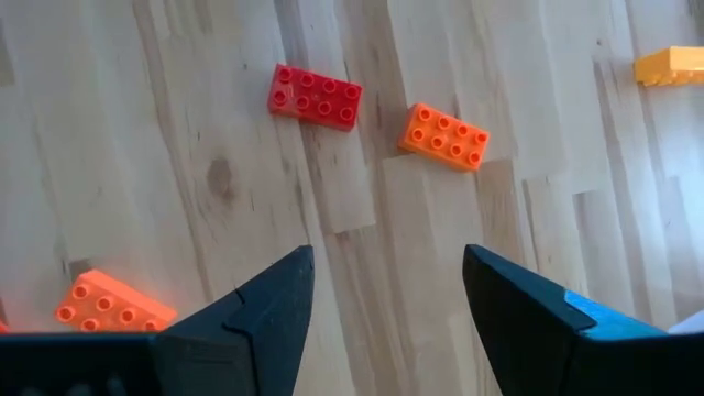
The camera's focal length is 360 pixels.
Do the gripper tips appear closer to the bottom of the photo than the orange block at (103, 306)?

no

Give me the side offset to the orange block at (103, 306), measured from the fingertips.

left 17.6 centimetres

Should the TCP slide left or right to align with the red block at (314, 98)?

left

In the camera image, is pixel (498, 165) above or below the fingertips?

above

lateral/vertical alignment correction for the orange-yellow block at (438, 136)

right 4.9 centimetres / up 0.6 centimetres

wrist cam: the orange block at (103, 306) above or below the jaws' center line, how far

down 9.0 centimetres

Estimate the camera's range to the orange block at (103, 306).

about 22.9 centimetres

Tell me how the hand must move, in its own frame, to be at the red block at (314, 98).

left 4.2 centimetres / up 3.3 centimetres / forward 17.0 centimetres

